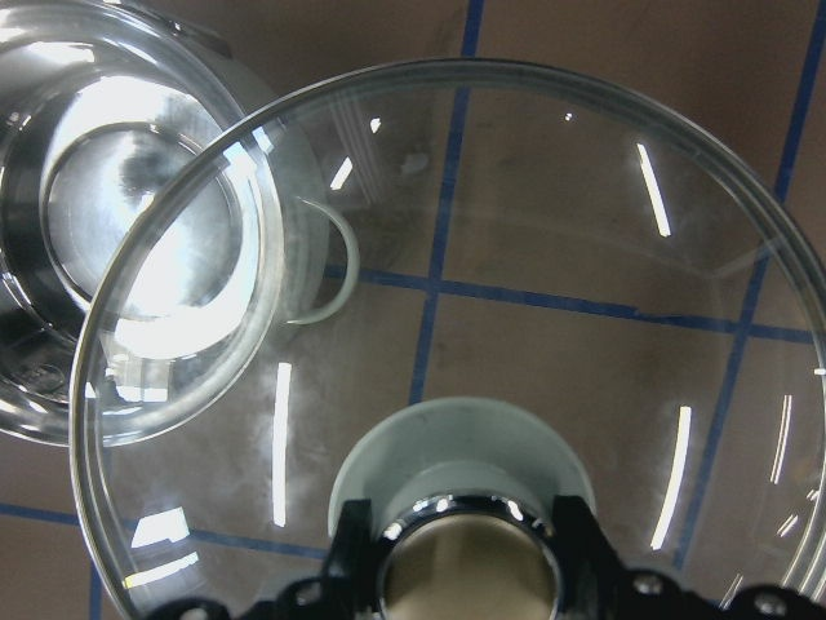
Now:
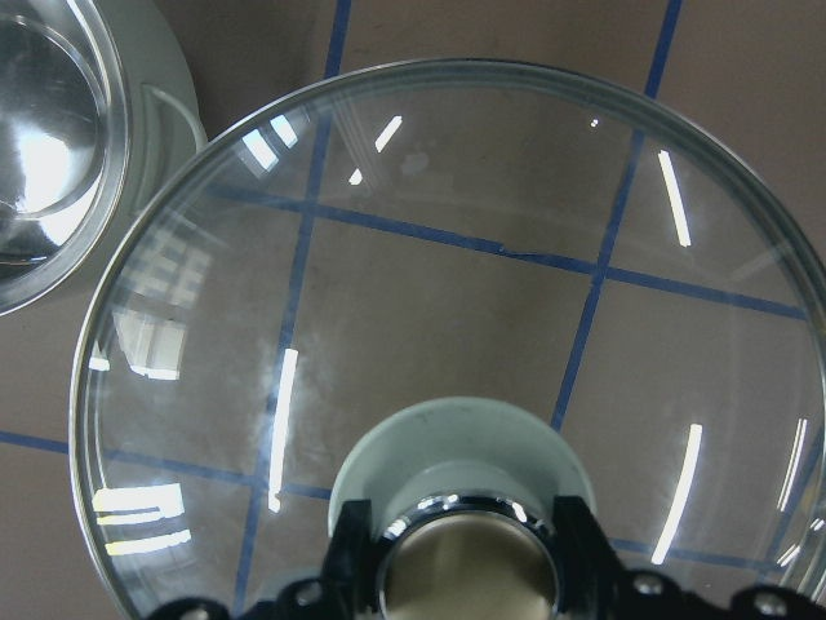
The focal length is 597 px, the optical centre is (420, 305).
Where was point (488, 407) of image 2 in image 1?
moved
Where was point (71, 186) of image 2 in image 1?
[207, 286]
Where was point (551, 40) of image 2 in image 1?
[681, 96]
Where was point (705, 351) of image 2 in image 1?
out of view
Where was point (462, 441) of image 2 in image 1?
moved
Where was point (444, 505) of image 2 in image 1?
moved
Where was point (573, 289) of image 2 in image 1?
[714, 350]
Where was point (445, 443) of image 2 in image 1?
moved
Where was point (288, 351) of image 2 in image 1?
hidden
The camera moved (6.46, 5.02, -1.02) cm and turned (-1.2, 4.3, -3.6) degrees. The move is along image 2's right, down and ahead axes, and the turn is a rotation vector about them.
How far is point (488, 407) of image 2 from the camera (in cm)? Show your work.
In image 1: it moved, so can't triangulate
Depth by eye ≈ 15.9 cm
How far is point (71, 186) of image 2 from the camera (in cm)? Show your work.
In image 1: (207, 286)
Lens distortion: small
Corrected for the turn = (207, 286) rotated by (1.2, -4.3, 3.6) degrees = (157, 258)
Disparity in x = 157 - 71 = 86 px
Pixels from centre = 157 - 420 = -263 px
Depth = (focal length · move right - pixels from centre · move ahead) / disparity = (597 · 6.46 - (-263) · (-1.02)) / 86 = (3856.62 - 268.26) / 86 = 3588.36 / 86 = 41.7 cm
